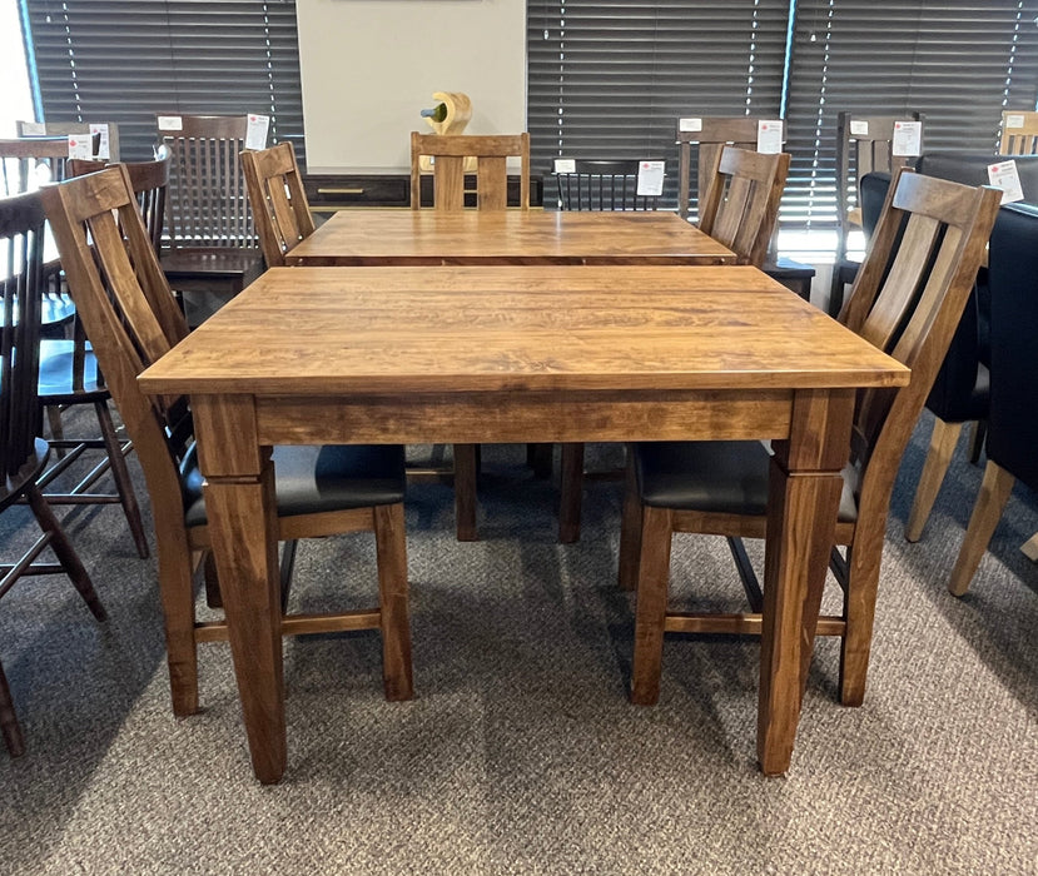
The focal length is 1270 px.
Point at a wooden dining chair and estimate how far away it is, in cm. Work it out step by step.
Pixel: (170, 452)
Opposite edges: (50, 189), (388, 696)
Apparent size = √((388 - 50)² + (696 - 189)²) = 609 px
True size ≈ 116.7 cm
Depth = focal length · true size / apparent size = 1270 · 116.7 / 609 = 243.4 cm
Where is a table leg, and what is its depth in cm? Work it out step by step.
Pixel: (244, 565)
Opposite edges: (226, 399), (271, 782)
Apparent size = √((271 - 226)² + (782 - 399)²) = 386 px
True size ≈ 66.8 cm
Depth = focal length · true size / apparent size = 1270 · 66.8 / 386 = 219.8 cm
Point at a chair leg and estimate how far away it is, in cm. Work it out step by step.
Pixel: (651, 603)
Opposite edges: (644, 703), (659, 508)
Apparent size = √((659 - 644)² + (703 - 508)²) = 196 px
True size ≈ 38.5 cm
Depth = focal length · true size / apparent size = 1270 · 38.5 / 196 = 249.5 cm
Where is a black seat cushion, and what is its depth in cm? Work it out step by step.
Pixel: (318, 479)
Opposite edges: (185, 489), (403, 472)
Apparent size = √((403 - 185)² + (489 - 472)²) = 219 px
True size ≈ 41.9 cm
Depth = focal length · true size / apparent size = 1270 · 41.9 / 219 = 243.0 cm
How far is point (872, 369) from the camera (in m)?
2.08
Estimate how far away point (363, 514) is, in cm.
244.5
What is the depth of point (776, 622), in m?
2.29
